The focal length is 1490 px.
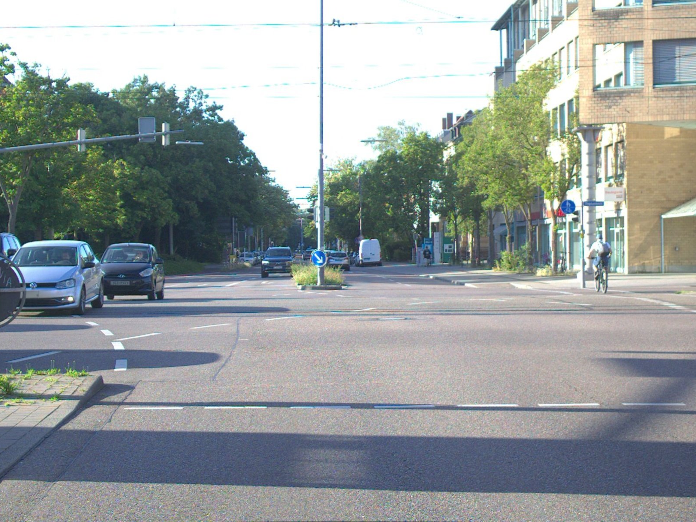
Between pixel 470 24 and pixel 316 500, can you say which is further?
pixel 470 24

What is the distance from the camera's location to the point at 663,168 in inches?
2972

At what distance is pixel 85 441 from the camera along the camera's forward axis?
423 inches

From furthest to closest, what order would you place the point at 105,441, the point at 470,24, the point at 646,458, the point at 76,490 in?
the point at 470,24 > the point at 105,441 > the point at 646,458 > the point at 76,490

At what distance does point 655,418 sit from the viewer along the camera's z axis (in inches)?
472

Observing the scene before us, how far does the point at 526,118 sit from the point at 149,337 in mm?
56381

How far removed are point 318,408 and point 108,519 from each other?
4.96m

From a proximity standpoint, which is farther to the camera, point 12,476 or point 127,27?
point 127,27

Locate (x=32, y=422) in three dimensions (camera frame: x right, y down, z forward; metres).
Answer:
(-2.49, 1.27, 11.76)

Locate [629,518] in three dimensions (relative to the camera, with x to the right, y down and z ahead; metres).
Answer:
(1.50, 1.36, 7.94)

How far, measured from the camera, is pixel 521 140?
76.4m

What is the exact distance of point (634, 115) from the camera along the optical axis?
214ft

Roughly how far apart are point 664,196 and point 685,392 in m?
63.2

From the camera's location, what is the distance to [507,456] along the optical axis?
33.0 ft

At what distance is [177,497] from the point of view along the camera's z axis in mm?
8582

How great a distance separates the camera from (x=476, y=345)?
19.0 metres

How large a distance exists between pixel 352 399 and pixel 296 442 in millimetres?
2668

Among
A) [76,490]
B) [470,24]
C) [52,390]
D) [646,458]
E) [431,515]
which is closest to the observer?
[431,515]

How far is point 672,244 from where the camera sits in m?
75.5

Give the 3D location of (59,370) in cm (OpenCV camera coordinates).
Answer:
(-320, 120, 1651)

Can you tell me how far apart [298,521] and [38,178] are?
72857 mm

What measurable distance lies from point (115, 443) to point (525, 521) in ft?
12.6

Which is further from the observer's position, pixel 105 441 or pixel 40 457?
pixel 105 441
